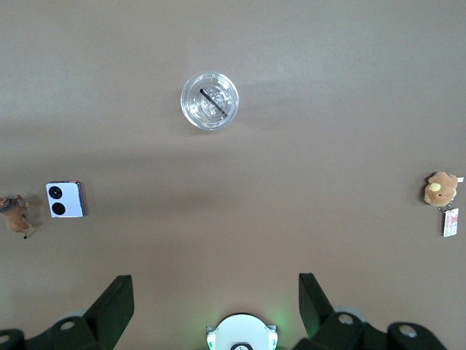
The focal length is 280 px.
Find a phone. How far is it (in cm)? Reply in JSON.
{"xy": [63, 193], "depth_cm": 64.5}
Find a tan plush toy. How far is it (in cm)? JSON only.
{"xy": [440, 189], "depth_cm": 62.1}
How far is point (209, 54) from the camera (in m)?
0.588
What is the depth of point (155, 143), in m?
0.633
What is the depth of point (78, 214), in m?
0.659
